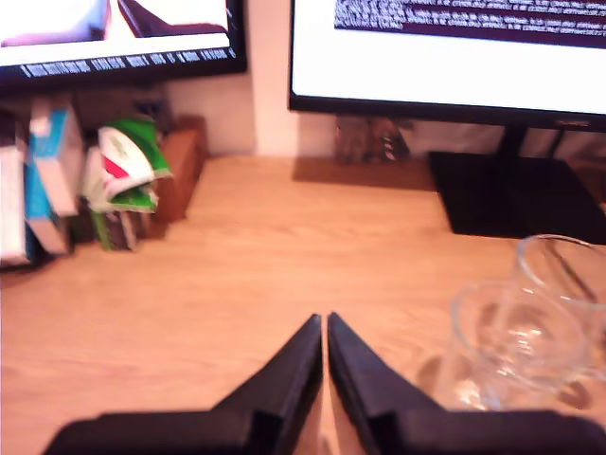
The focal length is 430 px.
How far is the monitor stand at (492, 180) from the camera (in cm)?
53.5
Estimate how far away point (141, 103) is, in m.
0.504
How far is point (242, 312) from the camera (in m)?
0.355
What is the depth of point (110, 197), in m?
0.370
